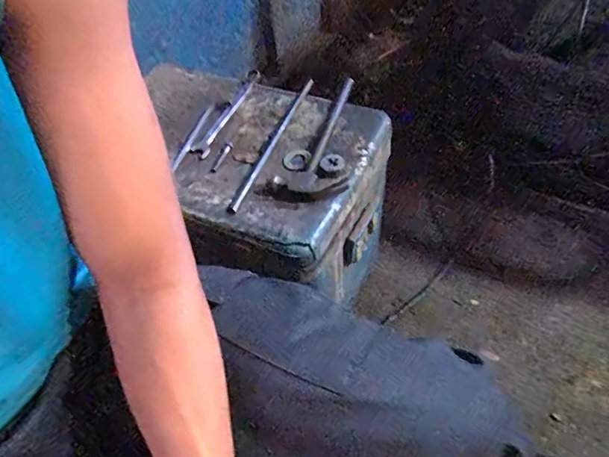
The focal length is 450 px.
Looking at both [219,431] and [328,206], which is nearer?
[219,431]

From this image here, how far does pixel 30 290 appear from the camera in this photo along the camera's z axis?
0.271 m

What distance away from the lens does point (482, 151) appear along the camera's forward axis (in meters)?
0.986

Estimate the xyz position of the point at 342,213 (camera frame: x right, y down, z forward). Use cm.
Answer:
(5.3, -2.0, 63.3)

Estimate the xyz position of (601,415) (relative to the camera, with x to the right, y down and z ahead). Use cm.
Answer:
(51.9, 32.6, 78.9)

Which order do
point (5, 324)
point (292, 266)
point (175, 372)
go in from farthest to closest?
point (292, 266) → point (175, 372) → point (5, 324)

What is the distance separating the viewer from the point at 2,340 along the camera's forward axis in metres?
0.280

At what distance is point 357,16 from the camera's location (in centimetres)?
173.8

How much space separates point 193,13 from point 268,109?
28.6 centimetres

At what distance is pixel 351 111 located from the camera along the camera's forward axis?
29.27 inches

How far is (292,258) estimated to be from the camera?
23.16 inches

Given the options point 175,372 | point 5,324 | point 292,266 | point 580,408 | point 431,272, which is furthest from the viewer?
point 431,272

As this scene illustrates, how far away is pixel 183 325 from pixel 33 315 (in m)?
0.095

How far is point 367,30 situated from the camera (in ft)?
5.671

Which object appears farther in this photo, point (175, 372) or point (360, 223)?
point (360, 223)

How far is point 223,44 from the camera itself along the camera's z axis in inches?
34.34

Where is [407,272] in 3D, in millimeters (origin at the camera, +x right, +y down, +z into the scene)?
(232, 100, 1013)

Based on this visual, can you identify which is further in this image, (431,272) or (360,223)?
(431,272)

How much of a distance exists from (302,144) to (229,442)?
47.5cm

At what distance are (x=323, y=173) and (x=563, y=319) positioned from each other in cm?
59.3

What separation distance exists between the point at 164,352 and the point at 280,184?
365mm

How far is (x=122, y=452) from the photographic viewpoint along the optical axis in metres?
0.421

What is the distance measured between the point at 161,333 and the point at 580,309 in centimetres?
87.1
